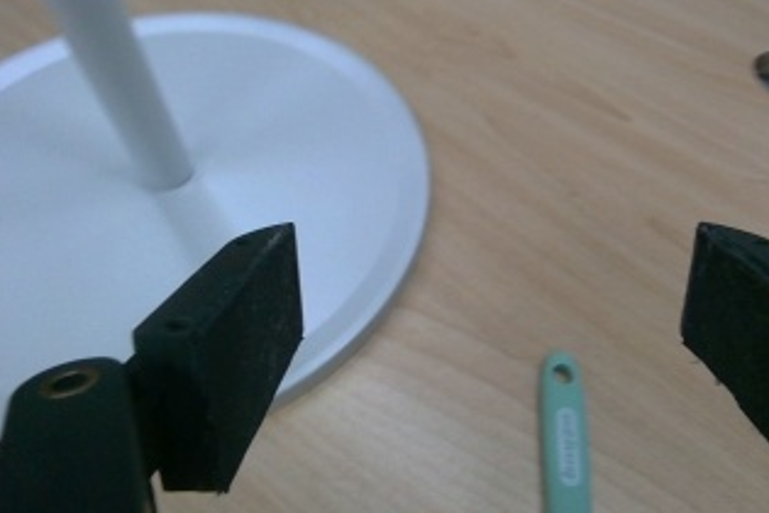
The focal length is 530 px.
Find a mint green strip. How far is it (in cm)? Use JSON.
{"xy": [562, 401], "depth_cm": 18.4}
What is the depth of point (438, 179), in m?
0.24
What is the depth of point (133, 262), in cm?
18.9
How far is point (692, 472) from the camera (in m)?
0.18
